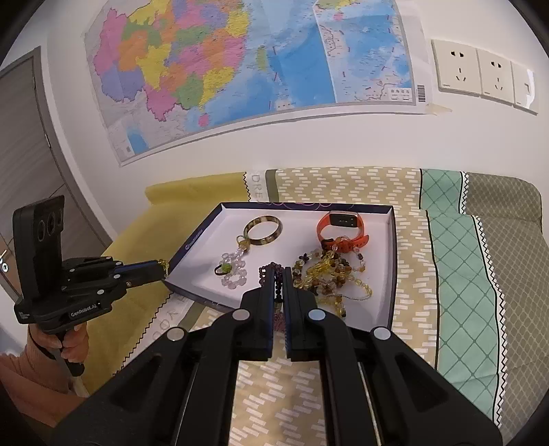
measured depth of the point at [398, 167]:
31.0 centimeters
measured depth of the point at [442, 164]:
27.6 centimeters
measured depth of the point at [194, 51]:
29.5 centimeters
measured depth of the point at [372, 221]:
27.9 centimeters
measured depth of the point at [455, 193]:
26.8 centimeters
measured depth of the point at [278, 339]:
19.4 centimeters
